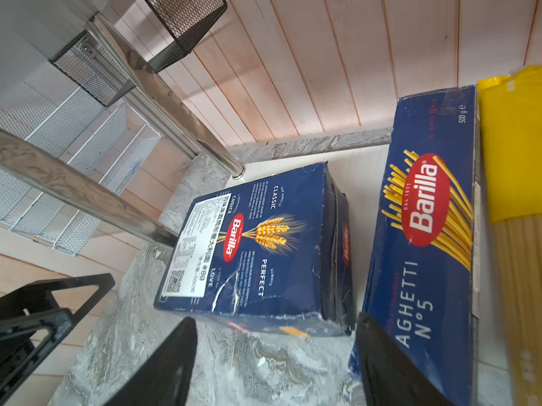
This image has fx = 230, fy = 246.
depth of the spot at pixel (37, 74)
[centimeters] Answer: It's about 49 centimeters away.
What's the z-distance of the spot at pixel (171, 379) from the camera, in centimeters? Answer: I'd say 7 centimeters.
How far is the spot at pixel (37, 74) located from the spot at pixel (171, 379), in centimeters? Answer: I'd say 70 centimeters.
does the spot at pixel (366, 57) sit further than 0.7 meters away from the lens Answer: No.
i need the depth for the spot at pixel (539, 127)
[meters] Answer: Its depth is about 0.18 meters.
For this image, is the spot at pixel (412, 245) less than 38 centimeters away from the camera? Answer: Yes.
